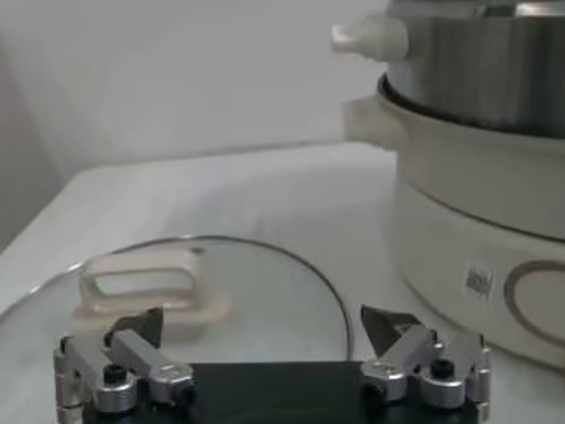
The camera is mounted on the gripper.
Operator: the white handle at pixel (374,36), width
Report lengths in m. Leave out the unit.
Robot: 0.046
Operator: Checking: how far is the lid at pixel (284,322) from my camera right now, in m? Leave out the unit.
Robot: 0.360
